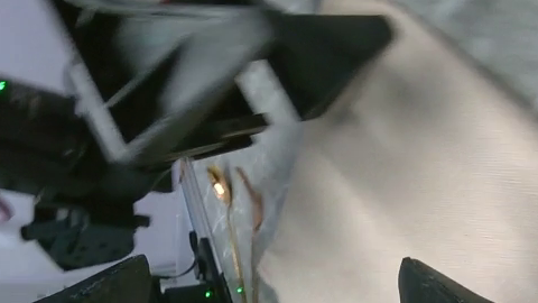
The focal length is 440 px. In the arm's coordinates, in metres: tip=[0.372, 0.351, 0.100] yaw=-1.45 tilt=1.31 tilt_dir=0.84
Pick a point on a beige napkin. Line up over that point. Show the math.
Beige napkin: pixel (437, 173)
Going straight down, the gripper lands at: (467, 253)
Gap right in the image ≈ -0.017 m
Gap up in the image ≈ 0.032 m
Image right, in the arm's axes = (cos(yaw), sin(yaw)) = (cos(-1.45), sin(-1.45)) = (0.121, -0.993)
Image up, in the arm's axes = (-sin(yaw), cos(yaw)) = (0.993, 0.121)
Move = gap right * image right + gap up * image up = -0.017 * (0.121, -0.993) + 0.032 * (0.993, 0.121) = (0.030, 0.021) m
Goal = tip + move = (0.372, 0.351) + (0.030, 0.021) = (0.402, 0.372) m
Distance to move = sqrt(0.030^2 + 0.021^2) = 0.037 m
Lined up to begin with (within 0.02 m)? 0.037 >= 0.02, so no
